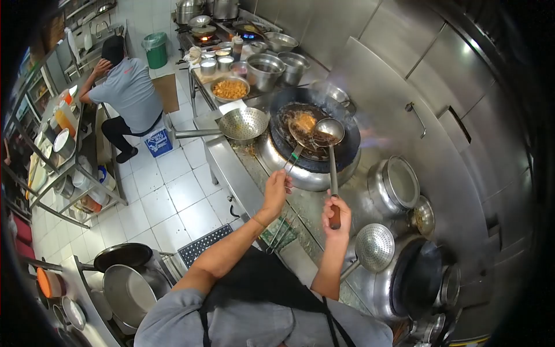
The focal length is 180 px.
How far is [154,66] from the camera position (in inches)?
65.19

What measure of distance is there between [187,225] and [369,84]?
167.5cm

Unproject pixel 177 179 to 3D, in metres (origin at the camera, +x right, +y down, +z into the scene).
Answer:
(-0.845, 0.104, 1.387)

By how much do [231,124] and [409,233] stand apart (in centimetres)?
115.9

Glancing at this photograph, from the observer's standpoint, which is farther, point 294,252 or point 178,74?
point 178,74

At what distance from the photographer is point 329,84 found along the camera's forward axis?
3.623 ft

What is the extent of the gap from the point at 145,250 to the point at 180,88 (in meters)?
1.898

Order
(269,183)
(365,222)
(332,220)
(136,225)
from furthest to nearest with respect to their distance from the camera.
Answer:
1. (136,225)
2. (365,222)
3. (269,183)
4. (332,220)

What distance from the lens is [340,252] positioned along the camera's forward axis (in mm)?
403

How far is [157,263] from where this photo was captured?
29.78 inches

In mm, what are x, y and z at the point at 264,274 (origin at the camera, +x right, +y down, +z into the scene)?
(-73, 750, 1081)

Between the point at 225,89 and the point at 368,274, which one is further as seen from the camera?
the point at 225,89

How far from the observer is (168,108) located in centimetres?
167.7

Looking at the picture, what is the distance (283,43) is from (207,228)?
1.841m

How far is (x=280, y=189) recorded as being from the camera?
0.450 m

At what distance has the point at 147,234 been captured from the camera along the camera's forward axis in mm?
1103

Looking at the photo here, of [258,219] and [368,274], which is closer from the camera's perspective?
[258,219]

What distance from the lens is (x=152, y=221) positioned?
117.4cm

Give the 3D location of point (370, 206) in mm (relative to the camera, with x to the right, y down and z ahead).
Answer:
(519, 214, 854)

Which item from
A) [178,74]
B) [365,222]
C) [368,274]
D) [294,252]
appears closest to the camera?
[294,252]

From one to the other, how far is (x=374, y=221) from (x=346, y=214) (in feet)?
1.839

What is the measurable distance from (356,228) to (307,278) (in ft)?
1.238

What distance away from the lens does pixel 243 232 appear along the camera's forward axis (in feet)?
1.318
